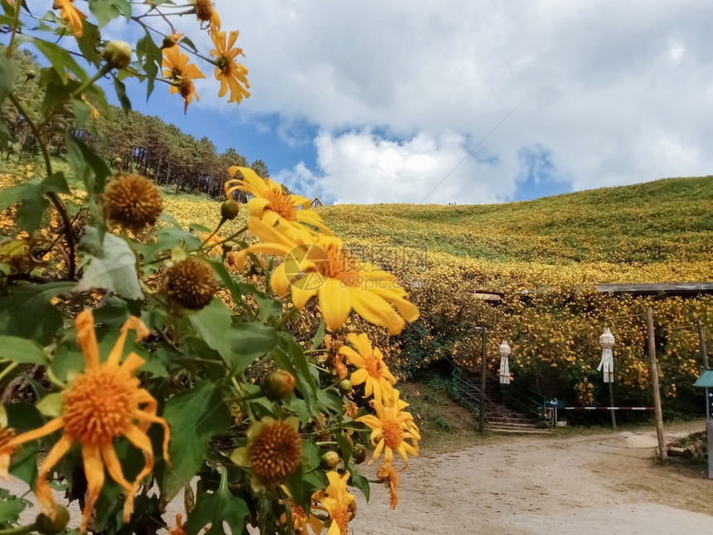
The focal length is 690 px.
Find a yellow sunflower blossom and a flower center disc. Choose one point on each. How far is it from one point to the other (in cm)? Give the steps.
Yellow sunflower blossom: pixel (332, 278), depth ≈ 43.2 cm
Flower center disc: pixel (99, 406), depth ≈ 31.3 cm
Difference in the image plane ≈ 11.7 cm
Depth difference = 43.2 - 31.3 = 11.9 cm
Total distance = sqrt(difference in the image plane^2 + depth difference^2) = sqrt(11.7^2 + 11.9^2) = 16.7 cm
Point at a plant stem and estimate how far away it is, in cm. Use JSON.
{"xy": [50, 193], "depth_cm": 37.6}
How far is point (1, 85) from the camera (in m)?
0.359
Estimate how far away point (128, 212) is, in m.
0.359
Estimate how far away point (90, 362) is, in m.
0.319
